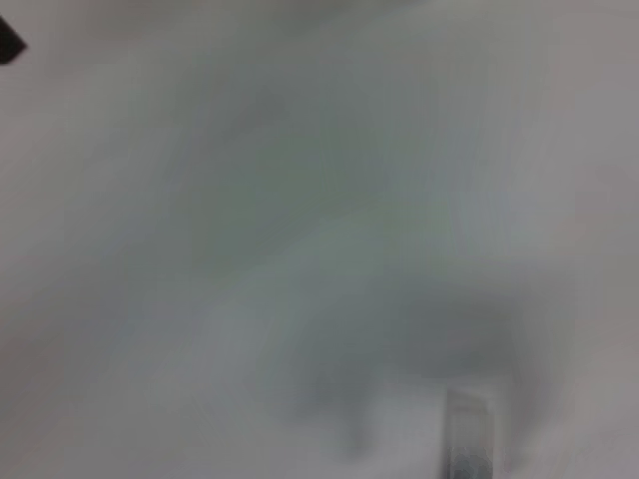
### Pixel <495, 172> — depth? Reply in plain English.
In camera coordinates, pixel <495, 172> has a depth of 22.8 centimeters.

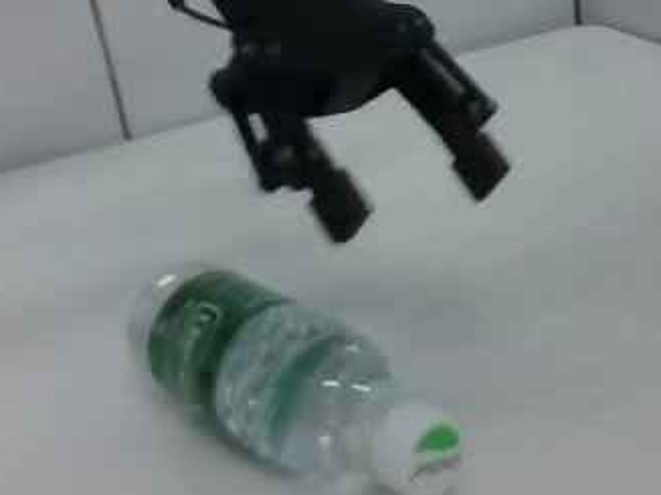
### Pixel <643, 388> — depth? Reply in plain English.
In camera coordinates, pixel <643, 388> has a depth of 50.4 centimeters.

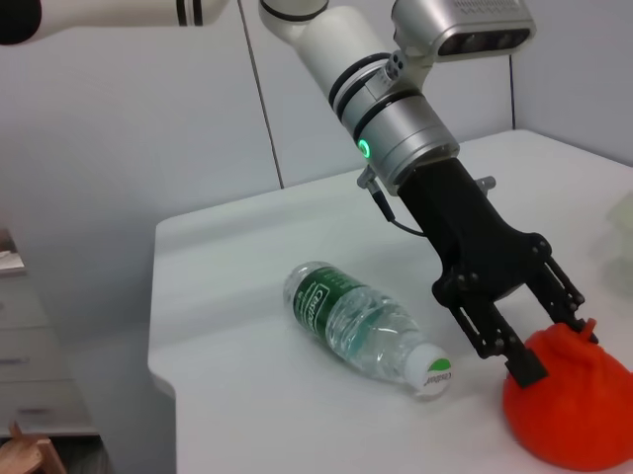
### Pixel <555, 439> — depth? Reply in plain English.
In camera coordinates, pixel <555, 439> has a depth of 35.0 centimeters.

